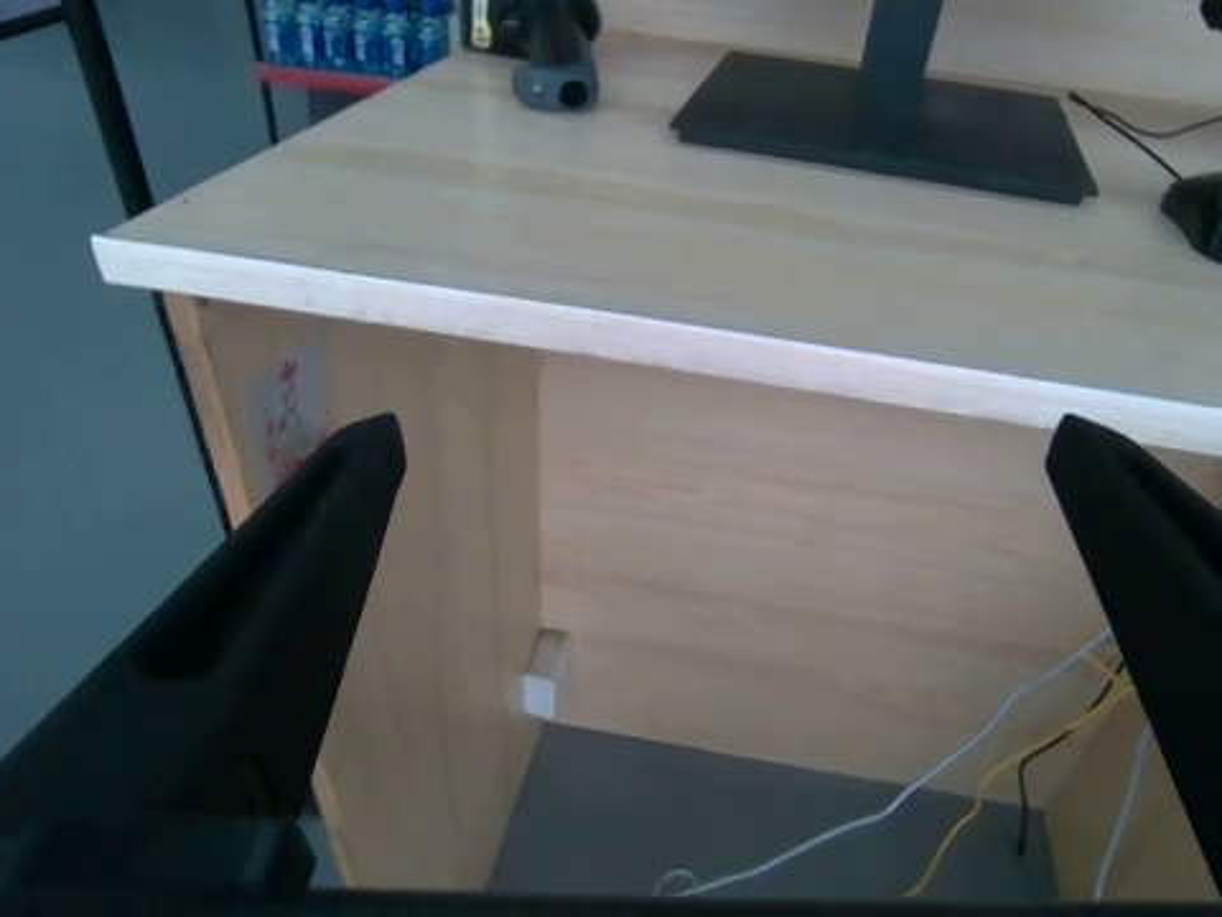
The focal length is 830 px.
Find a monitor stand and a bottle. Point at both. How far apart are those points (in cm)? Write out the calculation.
Monitor stand: at (871, 118), depth ~ 46.3 cm
Bottle: at (311, 54), depth ~ 144.4 cm
Difference in the image plane ~ 91.0 cm
Depth difference = 144.4 - 46.3 = 98.1 cm
Distance = sqrt(difference in the image plane**2 + depth difference**2) = sqrt(91.0**2 + 98.1**2) = 133.8 cm
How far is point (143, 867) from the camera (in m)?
0.062
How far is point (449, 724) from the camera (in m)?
0.724
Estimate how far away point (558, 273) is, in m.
0.307
